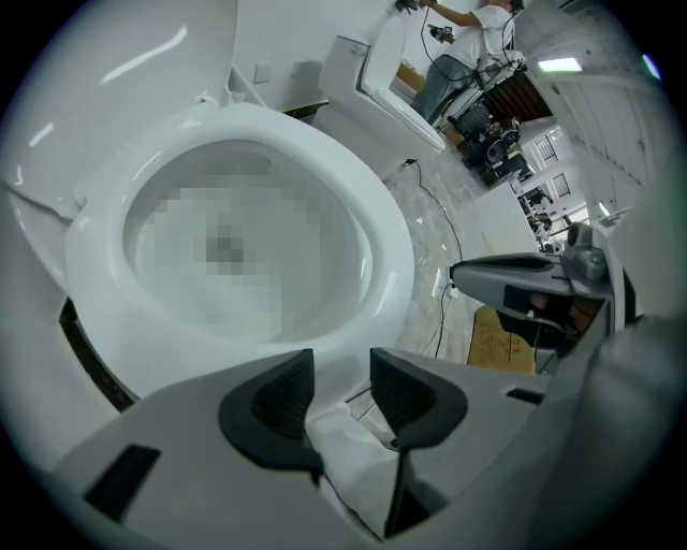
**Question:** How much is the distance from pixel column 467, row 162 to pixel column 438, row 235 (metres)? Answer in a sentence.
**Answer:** In the real scene, pixel column 467, row 162 and pixel column 438, row 235 are separated by 3.574 m, point to point.

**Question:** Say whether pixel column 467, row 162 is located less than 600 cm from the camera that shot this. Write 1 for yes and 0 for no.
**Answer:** 1

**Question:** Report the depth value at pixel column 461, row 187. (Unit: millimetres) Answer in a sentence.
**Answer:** Seen from the camera, pixel column 461, row 187 lies at a depth of 1820 mm.

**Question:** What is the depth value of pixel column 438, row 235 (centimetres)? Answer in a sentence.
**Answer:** Seen from the camera, pixel column 438, row 235 lies at a depth of 108.2 cm.

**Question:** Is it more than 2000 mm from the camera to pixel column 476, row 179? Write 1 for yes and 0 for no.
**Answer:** 1

